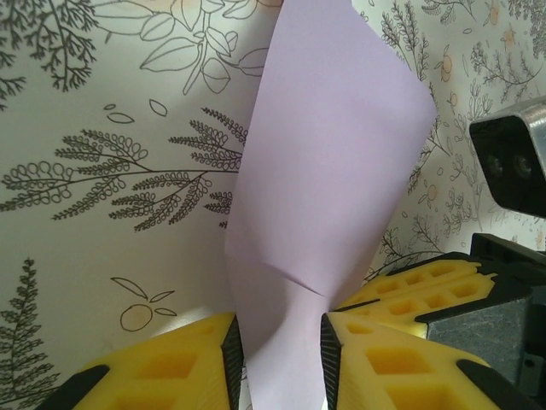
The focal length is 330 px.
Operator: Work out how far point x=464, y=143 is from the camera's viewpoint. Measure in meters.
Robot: It's roughly 0.202 m from the lens.
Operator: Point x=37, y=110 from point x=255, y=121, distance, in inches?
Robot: Straight line: 2.3 in.
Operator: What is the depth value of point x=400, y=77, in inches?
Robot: Roughly 5.4 in.
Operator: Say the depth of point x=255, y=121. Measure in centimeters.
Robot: It's roughly 10.9 cm from the lens.
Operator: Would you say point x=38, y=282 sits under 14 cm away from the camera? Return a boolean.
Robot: true
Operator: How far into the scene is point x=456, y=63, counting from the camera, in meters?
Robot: 0.185 m or so.
